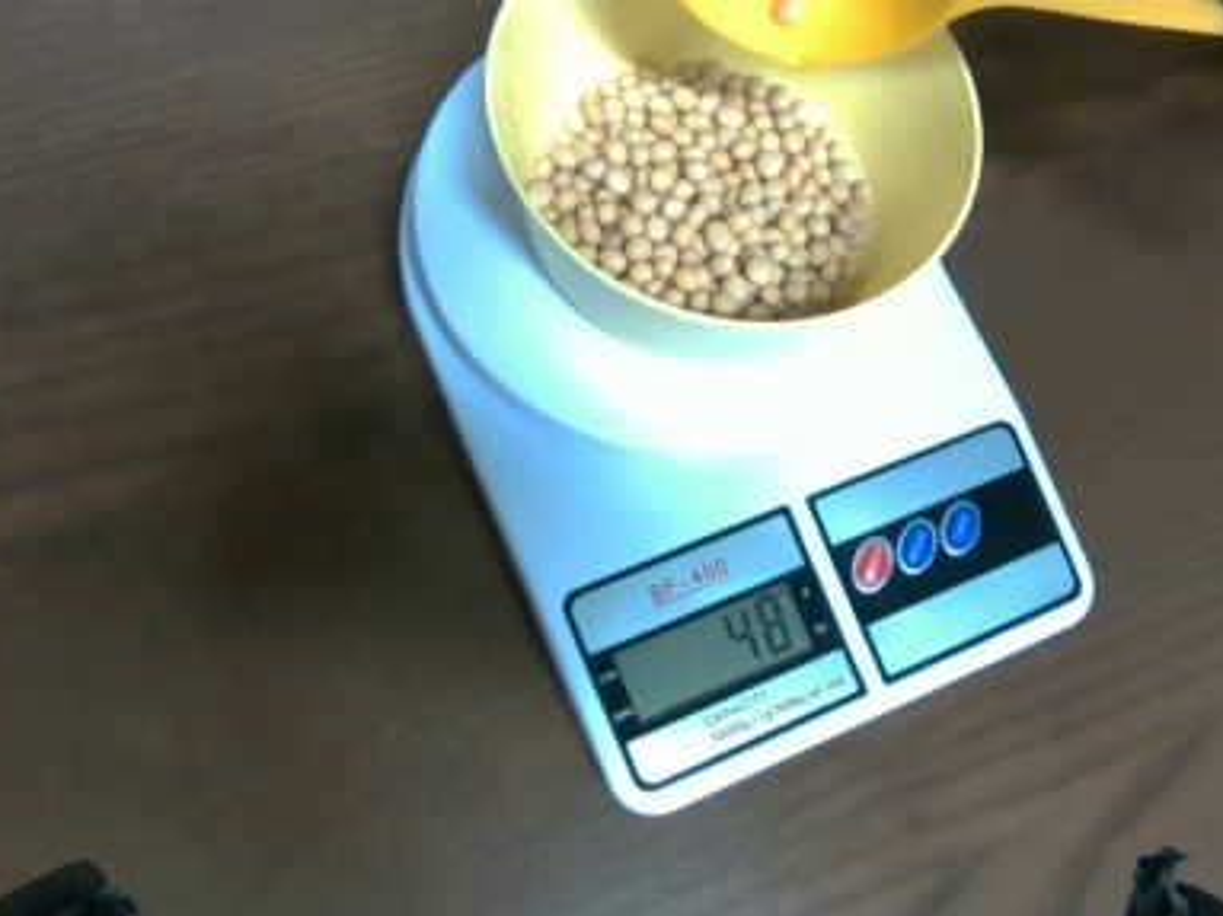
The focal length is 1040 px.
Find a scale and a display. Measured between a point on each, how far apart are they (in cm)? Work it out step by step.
Scale: at (787, 525), depth ≈ 28.2 cm
Display: at (748, 636), depth ≈ 27.8 cm
Gap across the image ≈ 3.2 cm
Depth gap = 28.2 - 27.8 = 0.4 cm
Straight-line distance = √(gap across the image² + depth gap²) = √(3.2² + 0.4²) = 3.2 cm
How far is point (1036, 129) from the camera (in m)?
0.354
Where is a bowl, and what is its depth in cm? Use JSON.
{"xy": [898, 100], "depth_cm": 27.1}
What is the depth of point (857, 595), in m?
0.283
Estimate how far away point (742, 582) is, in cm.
27.7
